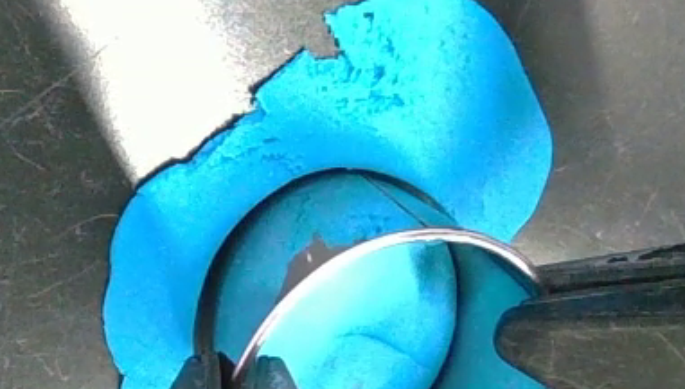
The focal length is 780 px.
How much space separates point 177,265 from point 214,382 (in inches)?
1.15

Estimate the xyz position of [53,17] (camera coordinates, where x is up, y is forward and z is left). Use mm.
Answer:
(28, 121, 46)

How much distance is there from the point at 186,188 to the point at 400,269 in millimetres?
48

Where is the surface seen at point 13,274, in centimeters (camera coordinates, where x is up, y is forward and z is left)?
(-1.4, 13.0, 5.8)

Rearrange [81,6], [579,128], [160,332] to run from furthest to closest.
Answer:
[579,128]
[160,332]
[81,6]

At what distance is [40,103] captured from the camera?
12.4 cm

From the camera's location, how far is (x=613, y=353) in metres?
0.13

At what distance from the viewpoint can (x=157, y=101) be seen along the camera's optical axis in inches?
5.17

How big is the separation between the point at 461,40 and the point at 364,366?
67mm

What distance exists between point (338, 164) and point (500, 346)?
0.05m

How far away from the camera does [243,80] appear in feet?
0.45

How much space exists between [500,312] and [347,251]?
0.04 m

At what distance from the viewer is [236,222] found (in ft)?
0.49

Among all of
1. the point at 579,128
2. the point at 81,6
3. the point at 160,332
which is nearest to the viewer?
the point at 81,6

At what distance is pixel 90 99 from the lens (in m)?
0.13

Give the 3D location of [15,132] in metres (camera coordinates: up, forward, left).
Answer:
(0.010, 0.123, 0.054)

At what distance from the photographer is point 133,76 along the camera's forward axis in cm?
12.9

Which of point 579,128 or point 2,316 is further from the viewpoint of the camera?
point 579,128

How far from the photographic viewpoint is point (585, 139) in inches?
6.72

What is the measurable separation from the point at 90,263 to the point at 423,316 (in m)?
0.07

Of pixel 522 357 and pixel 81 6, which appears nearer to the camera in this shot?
pixel 81 6

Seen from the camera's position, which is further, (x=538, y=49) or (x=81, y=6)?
(x=538, y=49)

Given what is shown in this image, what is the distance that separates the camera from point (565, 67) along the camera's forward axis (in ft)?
0.53
